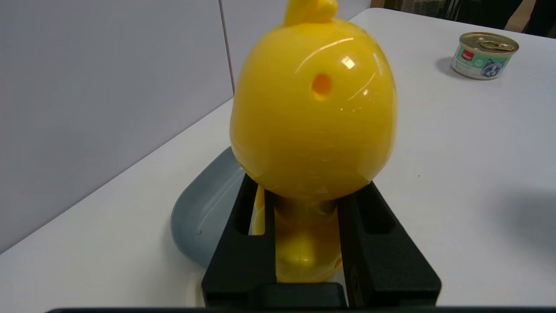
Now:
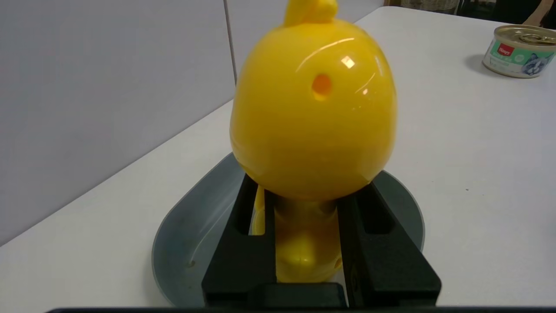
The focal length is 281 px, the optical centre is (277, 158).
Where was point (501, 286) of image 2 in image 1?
[432, 247]
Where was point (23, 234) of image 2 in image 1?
[65, 213]
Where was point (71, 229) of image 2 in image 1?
[102, 209]
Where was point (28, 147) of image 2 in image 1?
[69, 143]
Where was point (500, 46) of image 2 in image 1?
[463, 51]
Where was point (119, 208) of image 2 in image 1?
[139, 192]
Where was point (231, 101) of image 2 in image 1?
[229, 102]
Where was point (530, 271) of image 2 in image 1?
[455, 236]
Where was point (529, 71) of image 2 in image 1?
[487, 74]
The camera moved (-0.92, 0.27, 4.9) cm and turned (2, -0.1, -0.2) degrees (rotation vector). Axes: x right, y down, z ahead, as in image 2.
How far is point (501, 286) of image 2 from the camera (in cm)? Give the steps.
Same point in image 1: (432, 247)
Lens distortion: small
Corrected for the turn = (432, 247) rotated by (-2, 0.1, 0.2) degrees = (434, 259)
Shift in x = 434 - 501 = -67 px
Pixels from centre = 434 - 277 = 157 px
Depth = (focal length · move right - pixels from centre · move ahead) / shift = (281 · (-0.92) - 157 · 4.9) / (-67) = (-258.52 - 769.3) / (-67) = -1027.82 / (-67) = 15.3 cm
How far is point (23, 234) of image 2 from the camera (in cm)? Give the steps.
Same point in image 1: (65, 213)
Lens distortion: small
Corrected for the turn = (65, 213) rotated by (-2, 0.1, 0.2) degrees = (64, 222)
Shift in x = 64 - 23 = 41 px
Pixels from centre = 64 - 277 = -213 px
Depth = (focal length · move right - pixels from centre · move ahead) / shift = (281 · (-0.92) - (-213) · 4.9) / 41 = (-258.52 - (-1043.7)) / 41 = 785.18 / 41 = 19.2 cm
